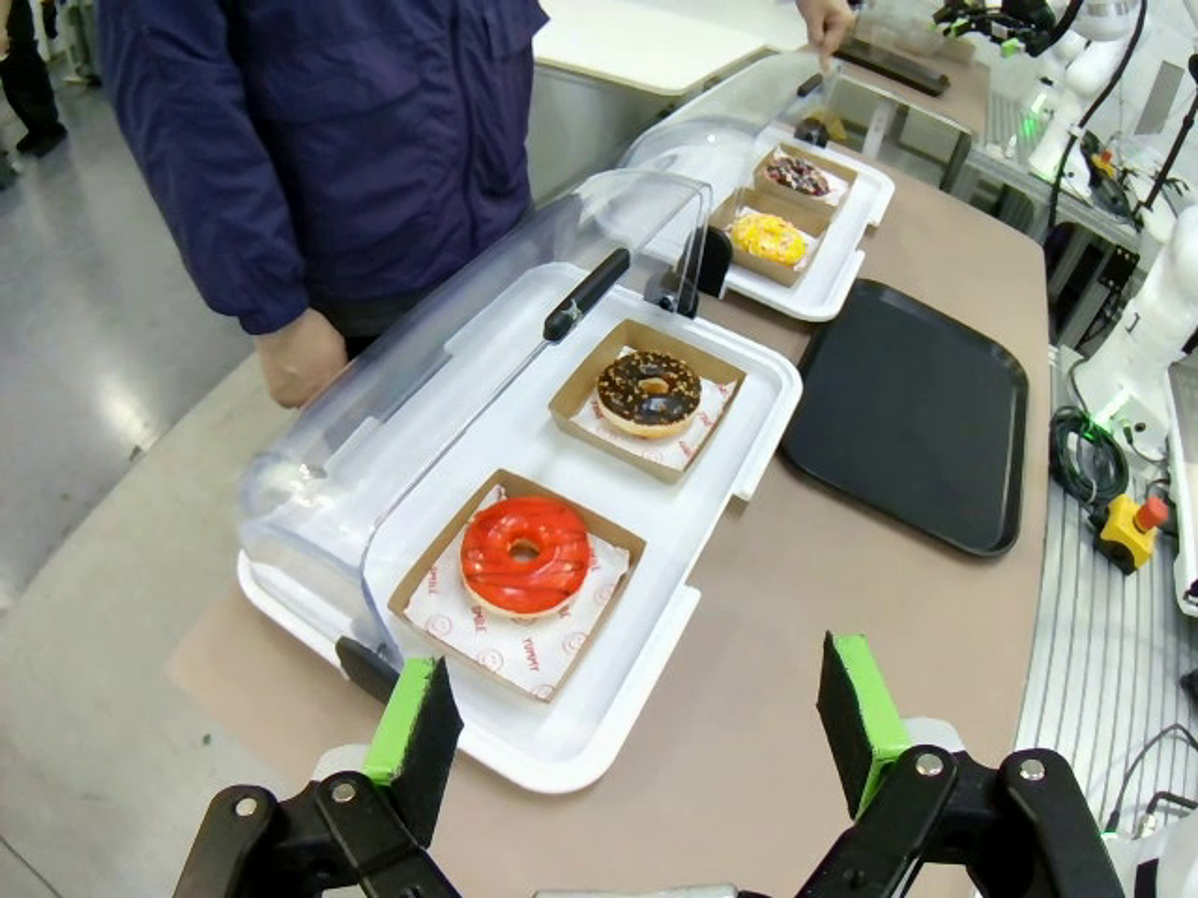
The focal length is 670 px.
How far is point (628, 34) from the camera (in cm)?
121.8
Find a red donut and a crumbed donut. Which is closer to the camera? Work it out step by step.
Red donut: pixel (526, 547), depth ~ 47.9 cm
Crumbed donut: pixel (650, 393), depth ~ 57.8 cm
Compare the depths: 47.9 < 57.8
Closer to the camera: red donut
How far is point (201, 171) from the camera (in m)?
0.394
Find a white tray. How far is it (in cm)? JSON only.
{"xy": [555, 747], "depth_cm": 41.5}
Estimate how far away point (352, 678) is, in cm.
41.5
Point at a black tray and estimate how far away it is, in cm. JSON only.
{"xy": [908, 421], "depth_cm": 63.8}
